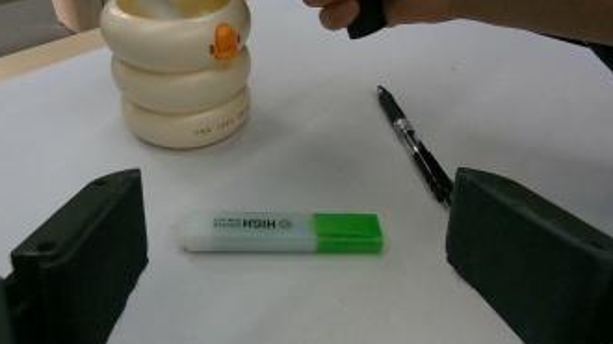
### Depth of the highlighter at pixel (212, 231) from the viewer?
Estimated at 0.234 m.

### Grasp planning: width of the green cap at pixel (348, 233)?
Looks like 0.022 m.

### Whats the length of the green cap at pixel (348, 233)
I'd guess 0.039 m.

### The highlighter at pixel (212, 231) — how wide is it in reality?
I'd say 0.023 m.

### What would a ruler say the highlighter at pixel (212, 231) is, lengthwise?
Somewhere around 0.119 m.

